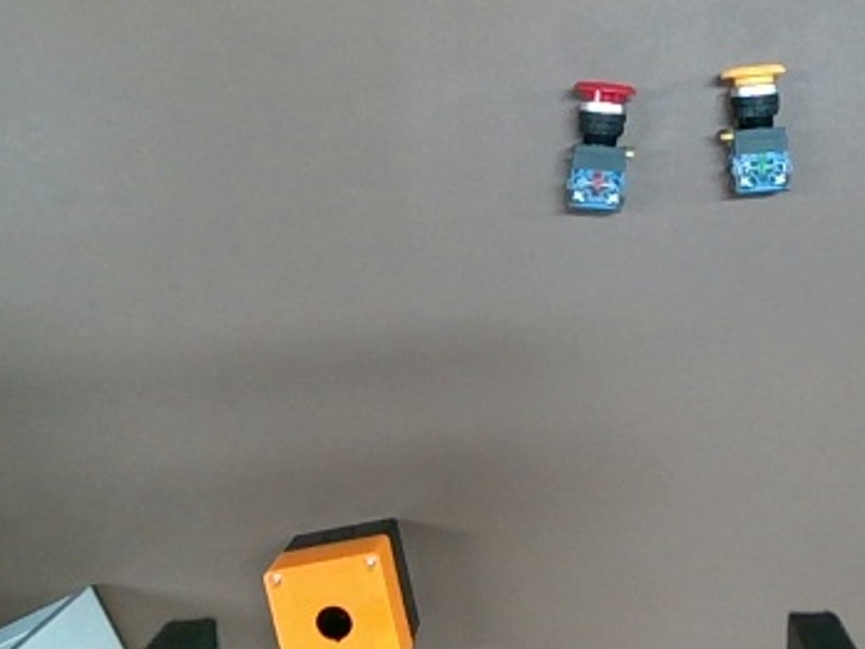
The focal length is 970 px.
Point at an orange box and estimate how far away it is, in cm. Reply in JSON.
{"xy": [339, 588], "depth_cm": 57.2}
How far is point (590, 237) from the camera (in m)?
0.613
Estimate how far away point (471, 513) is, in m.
0.634
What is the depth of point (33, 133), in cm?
61.0
